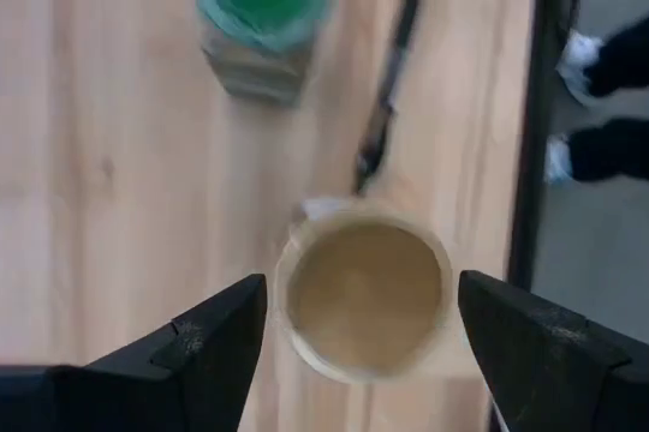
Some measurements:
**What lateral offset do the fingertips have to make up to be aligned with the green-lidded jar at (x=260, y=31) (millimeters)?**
29mm to the left

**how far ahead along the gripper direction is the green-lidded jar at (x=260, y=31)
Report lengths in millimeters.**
33mm

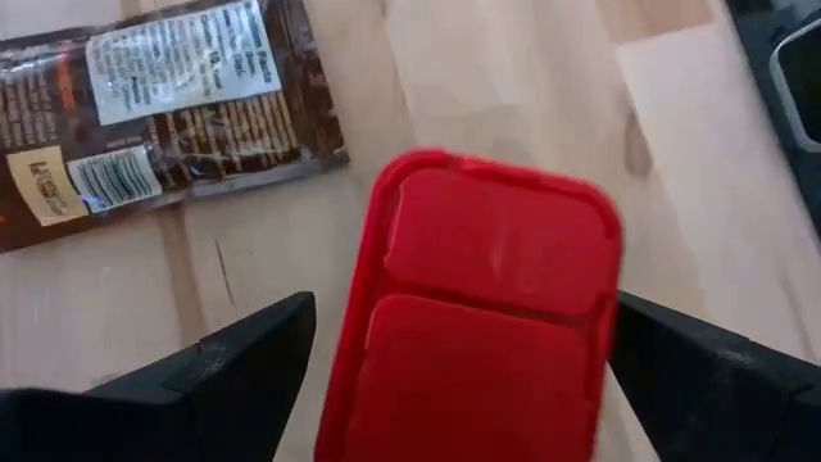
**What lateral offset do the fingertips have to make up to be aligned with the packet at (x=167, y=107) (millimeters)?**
97mm to the left

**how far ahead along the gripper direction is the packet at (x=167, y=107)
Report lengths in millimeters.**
54mm

